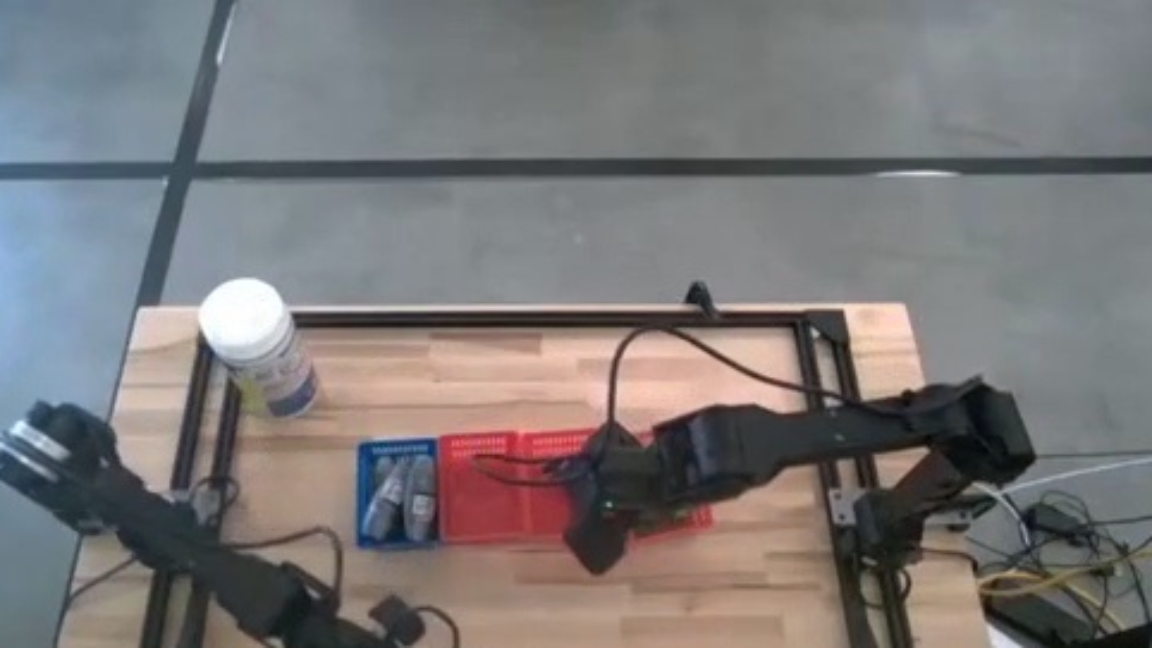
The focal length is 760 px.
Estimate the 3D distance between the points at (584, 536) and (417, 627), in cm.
23.8
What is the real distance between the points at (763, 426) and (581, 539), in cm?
22.2
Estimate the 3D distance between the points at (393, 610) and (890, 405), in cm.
57.2
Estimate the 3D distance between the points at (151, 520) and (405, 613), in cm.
31.4
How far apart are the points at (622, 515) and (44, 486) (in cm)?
55.4
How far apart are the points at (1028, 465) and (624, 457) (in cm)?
35.5
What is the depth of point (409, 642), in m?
0.875
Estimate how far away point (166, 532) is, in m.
0.691
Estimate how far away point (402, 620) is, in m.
0.878
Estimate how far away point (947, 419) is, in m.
0.627
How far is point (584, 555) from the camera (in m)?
0.783
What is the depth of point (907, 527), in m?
0.872
